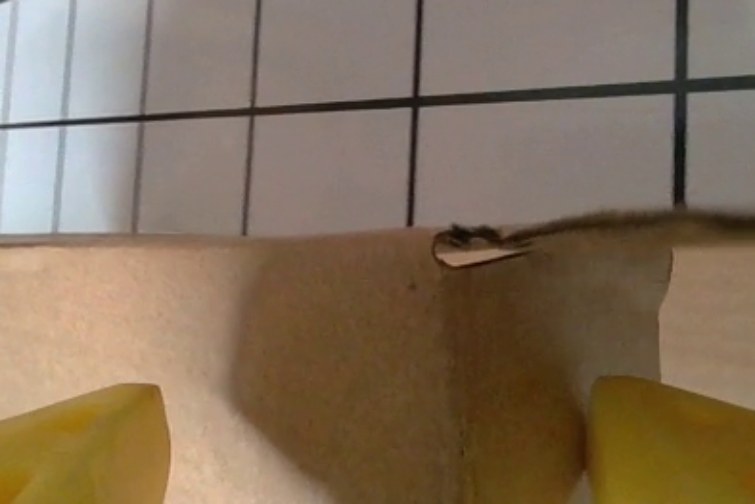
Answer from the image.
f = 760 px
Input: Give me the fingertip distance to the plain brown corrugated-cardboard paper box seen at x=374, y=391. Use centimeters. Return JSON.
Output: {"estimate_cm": 0.8}
